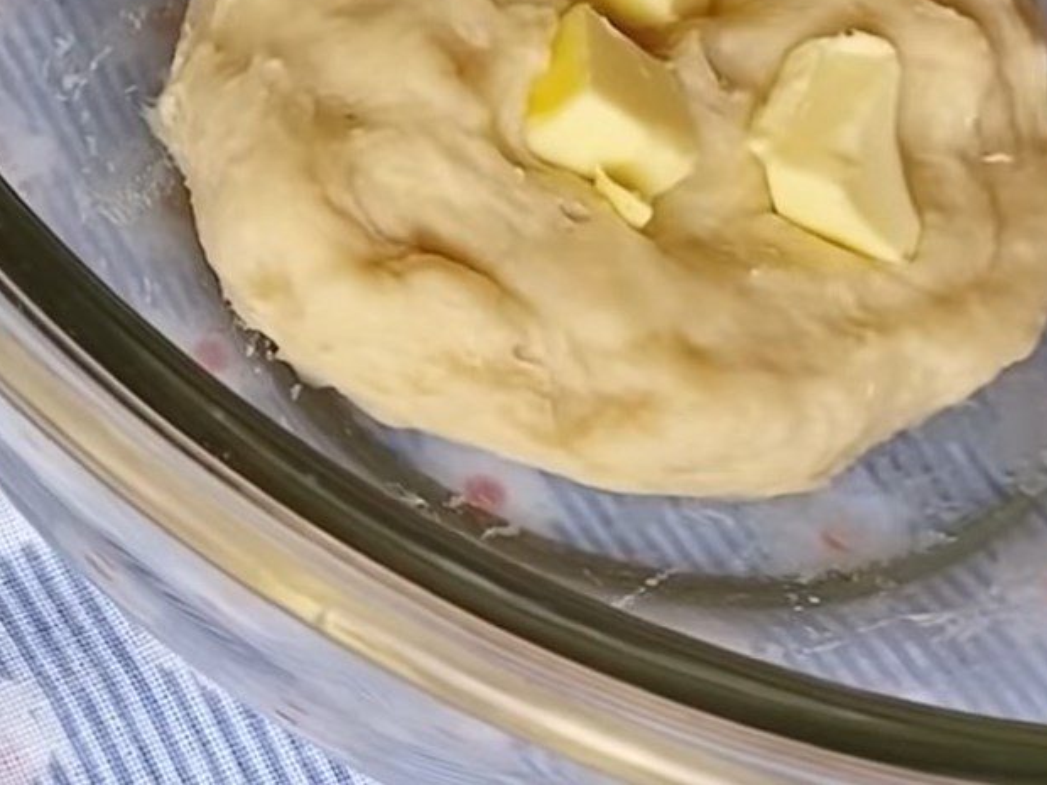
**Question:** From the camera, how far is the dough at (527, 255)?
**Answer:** 53 cm

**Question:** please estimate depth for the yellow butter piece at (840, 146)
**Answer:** 54 cm

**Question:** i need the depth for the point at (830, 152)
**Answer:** 54 cm

